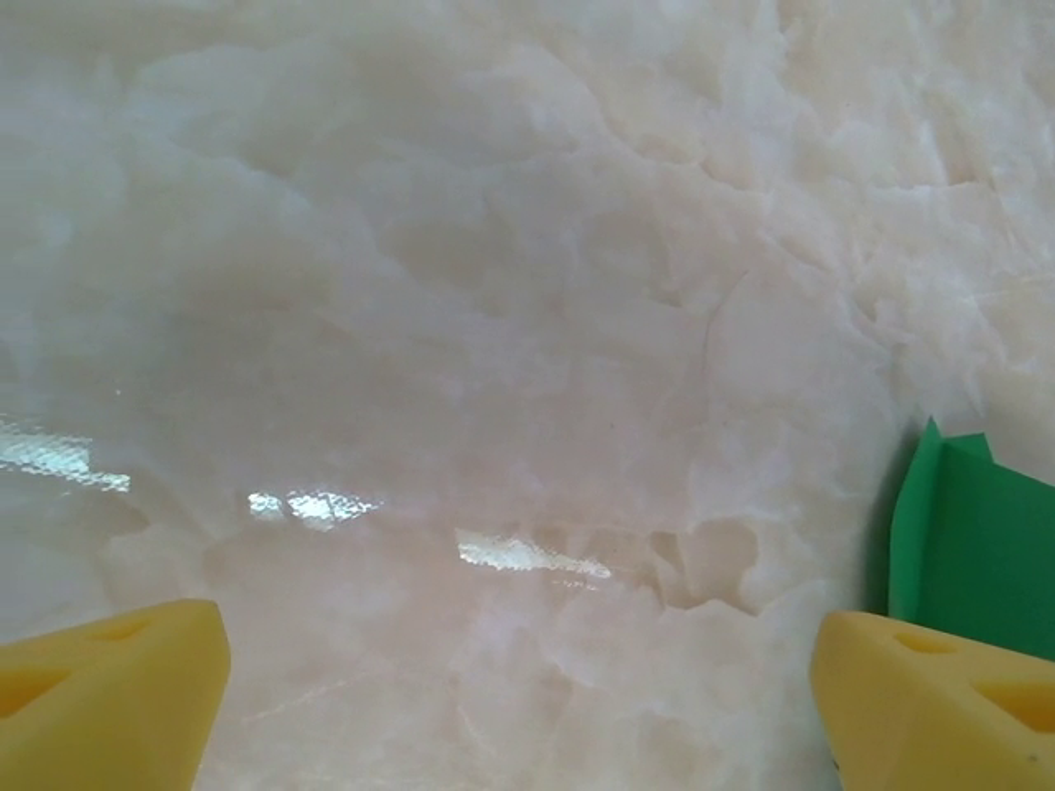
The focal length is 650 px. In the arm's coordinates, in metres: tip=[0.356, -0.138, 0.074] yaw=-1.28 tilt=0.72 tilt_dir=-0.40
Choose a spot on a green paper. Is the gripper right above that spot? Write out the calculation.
Green paper: pixel (973, 531)
Where the gripper would land: (392, 571)
Error right in the picture ≈ 0.174 m
Error up in the picture ≈ 0.003 m
Picture right, in the arm's axes = (cos(yaw), sin(yaw)) = (cos(-1.28), sin(-1.28)) = (0.287, -0.958)
Picture up, in the arm's axes = (-sin(yaw), cos(yaw)) = (0.958, 0.287)
Move = error right · picture right + error up · picture up = 0.174 · (0.287, -0.958) + 0.003 · (0.958, 0.287) = (0.053, -0.166) m
Target = tip + move = (0.356, -0.138) + (0.053, -0.166) = (0.409, -0.304) m
Length of the move = √(0.053² + (-0.166)²) = 0.174 m
Lined up (within 0.02 m)? 0.174 ≥ 0.02, so no
